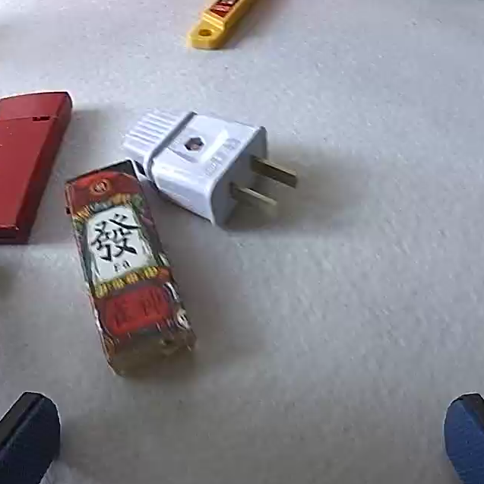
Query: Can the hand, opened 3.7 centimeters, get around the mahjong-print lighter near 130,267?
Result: yes
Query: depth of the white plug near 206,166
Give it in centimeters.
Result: about 13.3 centimeters
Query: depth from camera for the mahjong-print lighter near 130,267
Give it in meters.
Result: about 0.124 meters
